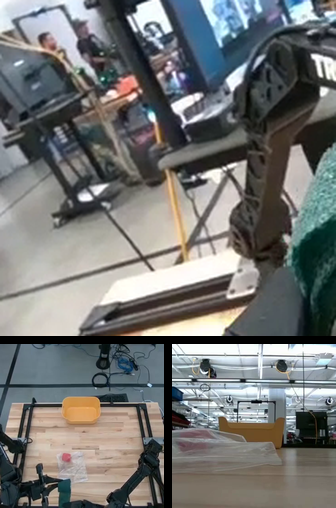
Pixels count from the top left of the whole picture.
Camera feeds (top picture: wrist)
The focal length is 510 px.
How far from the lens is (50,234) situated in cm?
460.3

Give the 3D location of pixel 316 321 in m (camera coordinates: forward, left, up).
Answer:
(0.085, -0.025, -0.026)

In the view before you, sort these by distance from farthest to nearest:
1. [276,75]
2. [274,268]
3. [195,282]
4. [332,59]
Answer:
[195,282], [274,268], [276,75], [332,59]

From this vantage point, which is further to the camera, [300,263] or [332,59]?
[332,59]

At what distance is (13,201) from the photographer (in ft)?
18.14

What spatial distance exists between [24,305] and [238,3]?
2779 millimetres

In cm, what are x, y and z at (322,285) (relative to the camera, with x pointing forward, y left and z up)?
(8.4, -2.6, -2.0)

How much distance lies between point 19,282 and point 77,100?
4.456ft

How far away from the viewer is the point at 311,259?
88 millimetres

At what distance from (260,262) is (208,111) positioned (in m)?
0.52

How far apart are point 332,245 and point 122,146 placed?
156.93 inches

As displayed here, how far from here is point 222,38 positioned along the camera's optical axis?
3.716 feet

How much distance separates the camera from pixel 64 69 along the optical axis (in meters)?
4.07

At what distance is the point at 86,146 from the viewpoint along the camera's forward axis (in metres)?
4.24

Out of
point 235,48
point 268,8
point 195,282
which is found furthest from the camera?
point 268,8

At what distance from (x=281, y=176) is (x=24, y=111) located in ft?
12.25

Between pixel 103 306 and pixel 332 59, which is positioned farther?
pixel 103 306

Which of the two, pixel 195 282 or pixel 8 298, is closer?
pixel 195 282

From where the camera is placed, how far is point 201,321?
796 mm

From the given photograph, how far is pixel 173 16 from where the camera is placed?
0.99 meters

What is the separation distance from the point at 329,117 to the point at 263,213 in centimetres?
42.0

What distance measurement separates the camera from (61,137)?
4358 mm

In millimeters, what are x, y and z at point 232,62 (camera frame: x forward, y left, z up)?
(1140, -144, 231)
